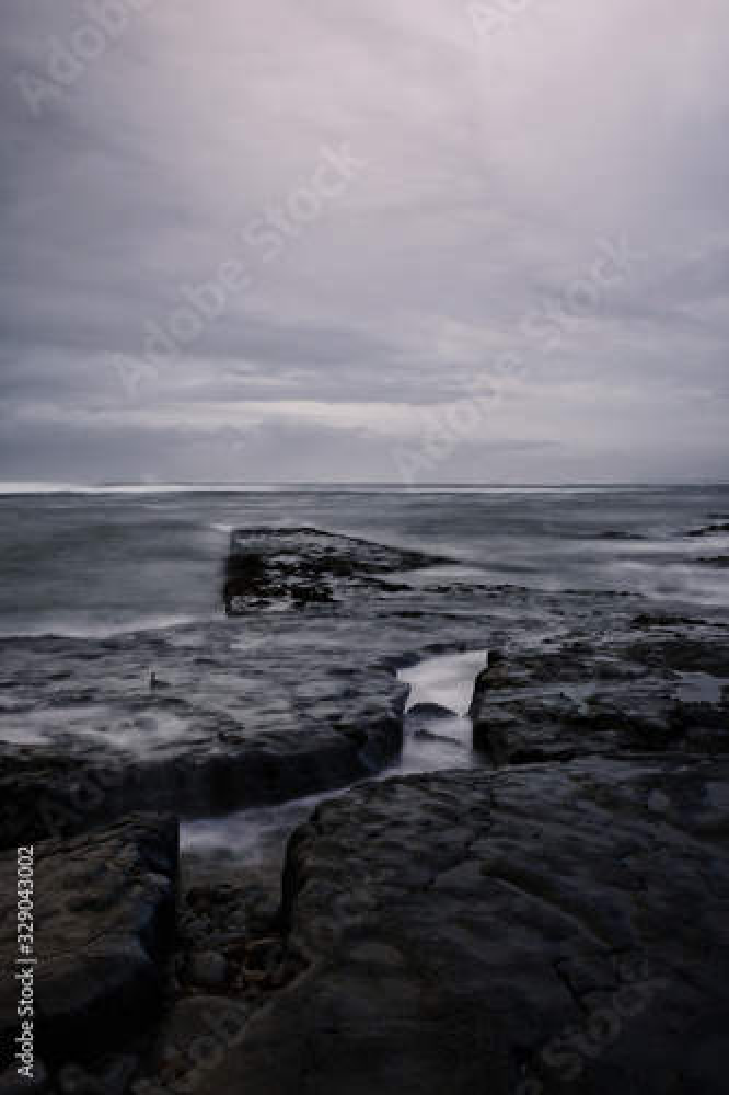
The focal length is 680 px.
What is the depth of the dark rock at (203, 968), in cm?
260.5
